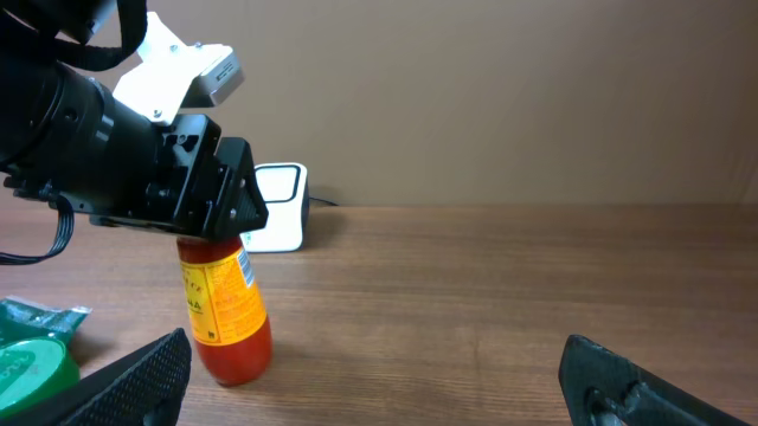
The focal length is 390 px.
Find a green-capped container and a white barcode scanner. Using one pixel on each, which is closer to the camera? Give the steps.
Green-capped container: pixel (38, 366), depth ≈ 23.8 cm
White barcode scanner: pixel (280, 176), depth ≈ 55.0 cm
Depths: 23.8 < 55.0
Closer: green-capped container
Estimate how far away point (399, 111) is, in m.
0.580
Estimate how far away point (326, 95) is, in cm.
57.9
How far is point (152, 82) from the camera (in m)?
0.231
